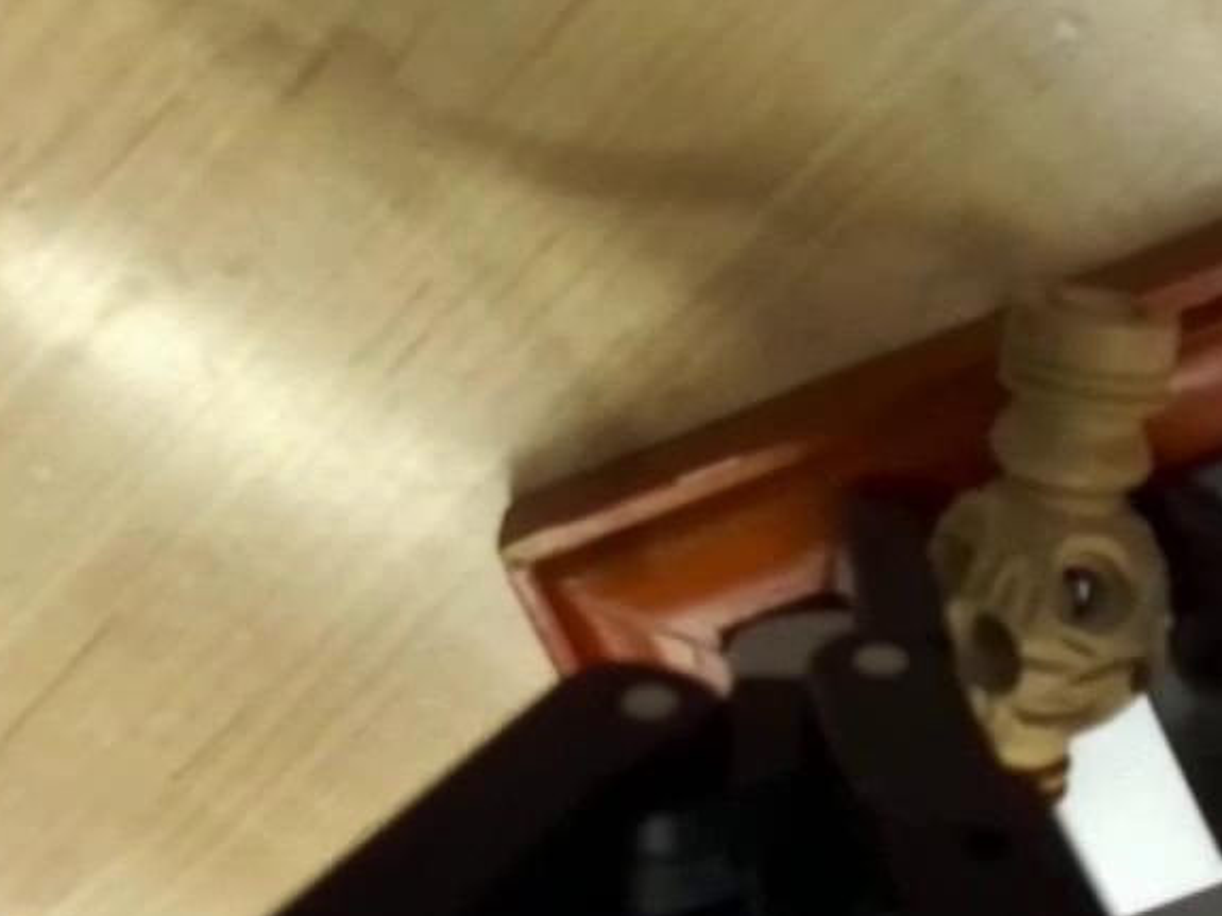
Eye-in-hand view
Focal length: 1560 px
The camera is 17 cm above the table.
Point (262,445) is 0 cm above the table.
